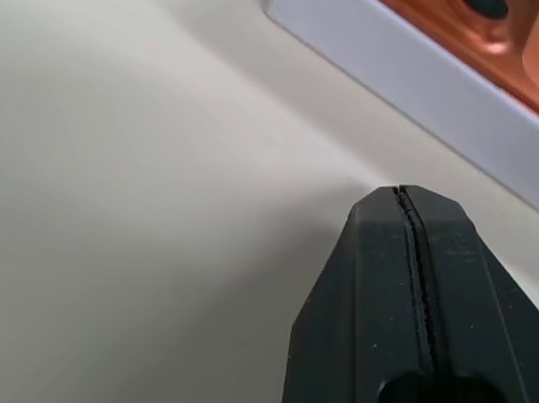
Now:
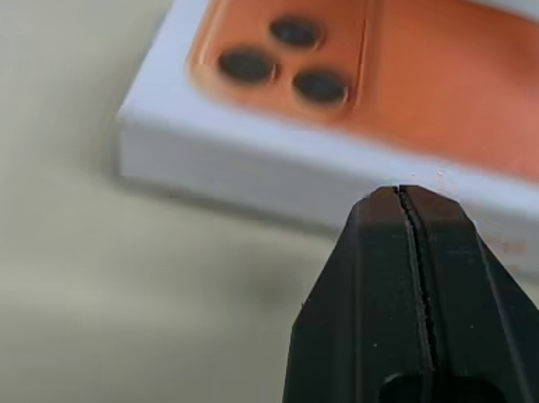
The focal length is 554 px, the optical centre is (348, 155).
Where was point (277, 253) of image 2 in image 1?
hidden
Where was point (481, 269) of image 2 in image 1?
on the gripper
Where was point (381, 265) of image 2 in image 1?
on the gripper
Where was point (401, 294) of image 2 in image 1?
on the gripper
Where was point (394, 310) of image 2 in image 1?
on the gripper
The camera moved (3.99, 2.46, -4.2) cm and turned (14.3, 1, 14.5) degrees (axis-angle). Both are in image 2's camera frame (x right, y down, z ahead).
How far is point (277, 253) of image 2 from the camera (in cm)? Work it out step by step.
In image 1: hidden, so can't triangulate
Estimated depth: about 14.1 cm
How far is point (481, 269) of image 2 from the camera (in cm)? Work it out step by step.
In image 1: it moves with the camera, so can't triangulate
Estimated depth: about 6.9 cm
